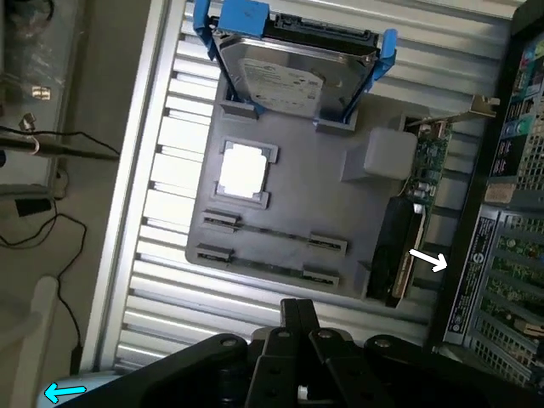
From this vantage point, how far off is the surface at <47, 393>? 33.0 centimeters
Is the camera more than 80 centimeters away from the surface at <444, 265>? no
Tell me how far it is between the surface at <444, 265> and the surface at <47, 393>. 42.4 centimeters
